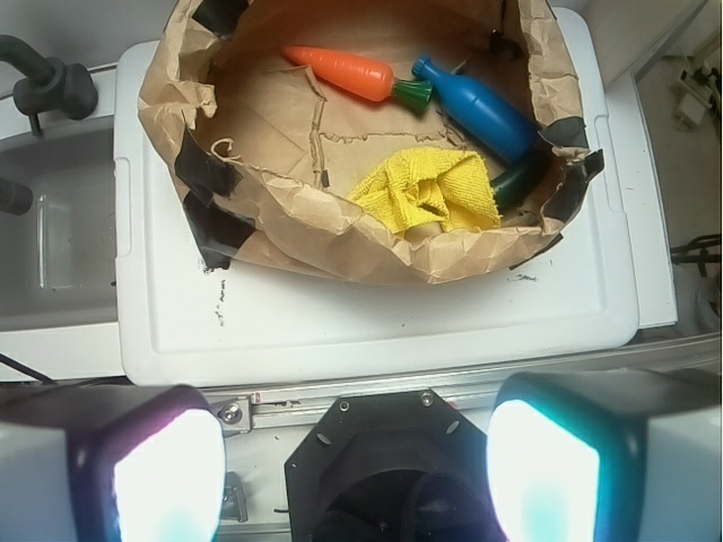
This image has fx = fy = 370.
**does the camera sit more than 20 centimetres from point 519,44**
yes

**Point 244,463 and point 103,57: which is further from the camera?**
point 103,57

**Work out how far point 51,28 is from the camera's viewpoint. Use centimetres. Number only.**
28.8

